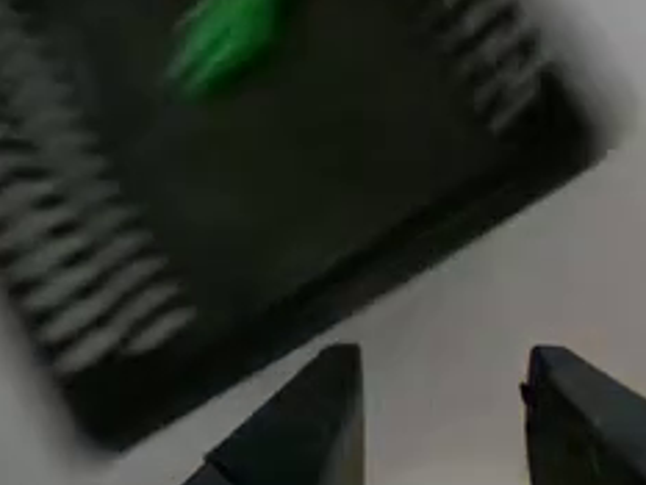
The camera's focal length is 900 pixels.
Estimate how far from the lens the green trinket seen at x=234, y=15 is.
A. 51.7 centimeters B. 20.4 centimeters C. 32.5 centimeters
B

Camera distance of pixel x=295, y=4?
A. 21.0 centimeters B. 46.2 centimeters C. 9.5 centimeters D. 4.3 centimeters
A

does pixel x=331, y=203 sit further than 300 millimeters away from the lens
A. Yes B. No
B

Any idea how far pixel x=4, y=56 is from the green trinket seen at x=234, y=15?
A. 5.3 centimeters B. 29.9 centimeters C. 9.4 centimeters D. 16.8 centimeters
A

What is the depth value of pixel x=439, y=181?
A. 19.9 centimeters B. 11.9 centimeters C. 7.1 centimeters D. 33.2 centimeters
A

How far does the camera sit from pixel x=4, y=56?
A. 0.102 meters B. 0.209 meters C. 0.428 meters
B

